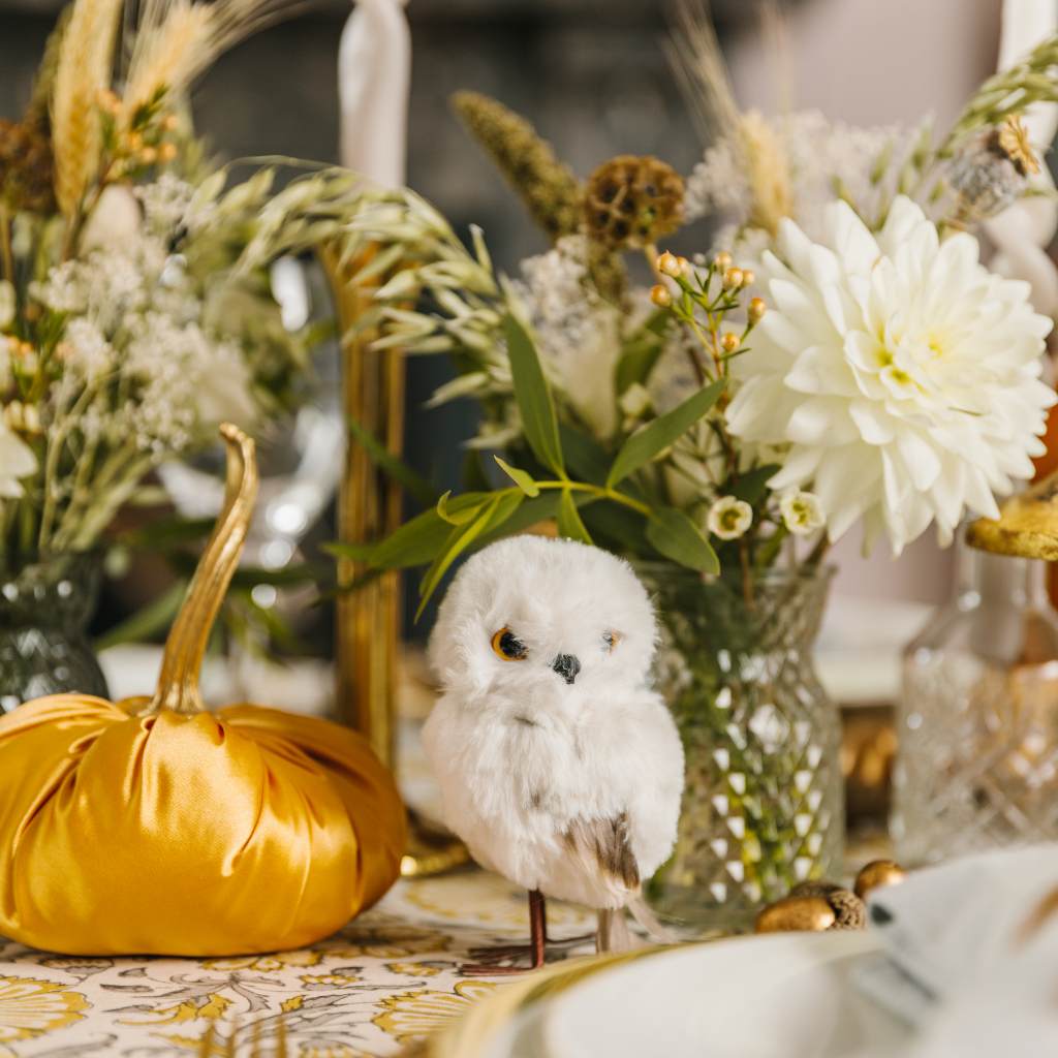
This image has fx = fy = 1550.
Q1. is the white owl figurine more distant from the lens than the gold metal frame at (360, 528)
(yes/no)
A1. no

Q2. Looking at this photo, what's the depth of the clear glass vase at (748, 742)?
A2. 58.4 cm

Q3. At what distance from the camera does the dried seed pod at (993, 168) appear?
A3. 55.9 cm

